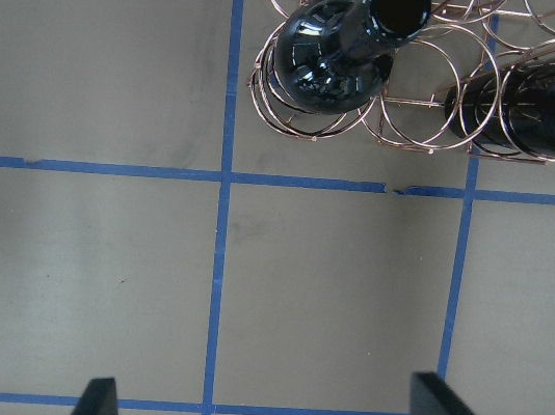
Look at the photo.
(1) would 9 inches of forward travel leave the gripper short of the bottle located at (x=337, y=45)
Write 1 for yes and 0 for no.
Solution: 0
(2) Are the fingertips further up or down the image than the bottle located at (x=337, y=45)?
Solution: In the image, the fingertips appear further down.
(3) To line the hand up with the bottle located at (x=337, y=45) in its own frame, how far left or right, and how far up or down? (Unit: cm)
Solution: It's 4.6 centimeters right and 13.5 centimeters up in the gripper's frame.
